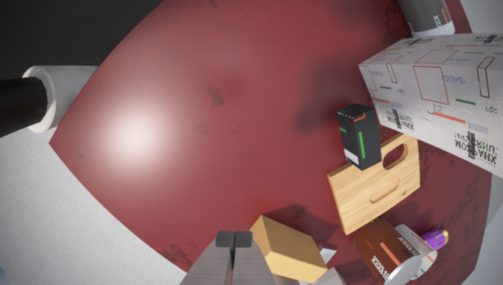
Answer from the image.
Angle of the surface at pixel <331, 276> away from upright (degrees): 0
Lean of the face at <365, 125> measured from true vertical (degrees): 90
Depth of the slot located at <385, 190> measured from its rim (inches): 0.2
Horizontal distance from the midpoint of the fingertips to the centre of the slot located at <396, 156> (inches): 9.3
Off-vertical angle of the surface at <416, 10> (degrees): 15
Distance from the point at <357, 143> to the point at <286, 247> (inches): 5.7
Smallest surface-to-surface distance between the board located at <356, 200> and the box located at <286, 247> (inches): 2.0
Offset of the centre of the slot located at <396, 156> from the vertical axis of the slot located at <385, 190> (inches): 2.2
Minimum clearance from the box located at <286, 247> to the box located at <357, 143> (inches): 4.9
